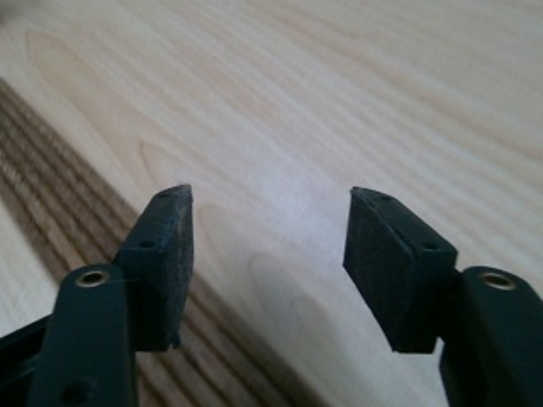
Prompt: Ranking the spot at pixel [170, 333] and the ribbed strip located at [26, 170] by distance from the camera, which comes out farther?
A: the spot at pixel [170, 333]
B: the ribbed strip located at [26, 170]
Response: B: the ribbed strip located at [26, 170]

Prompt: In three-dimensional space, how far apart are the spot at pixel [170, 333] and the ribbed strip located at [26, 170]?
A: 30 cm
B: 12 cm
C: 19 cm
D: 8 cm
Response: B: 12 cm

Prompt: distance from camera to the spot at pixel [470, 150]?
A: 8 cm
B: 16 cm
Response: B: 16 cm

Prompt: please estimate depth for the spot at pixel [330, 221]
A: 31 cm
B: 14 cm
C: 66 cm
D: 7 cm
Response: B: 14 cm

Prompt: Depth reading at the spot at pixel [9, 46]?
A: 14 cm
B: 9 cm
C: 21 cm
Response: C: 21 cm

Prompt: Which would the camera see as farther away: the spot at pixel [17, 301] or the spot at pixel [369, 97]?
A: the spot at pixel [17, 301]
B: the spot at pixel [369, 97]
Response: B: the spot at pixel [369, 97]

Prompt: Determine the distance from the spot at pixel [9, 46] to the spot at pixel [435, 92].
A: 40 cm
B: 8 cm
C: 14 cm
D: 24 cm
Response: D: 24 cm

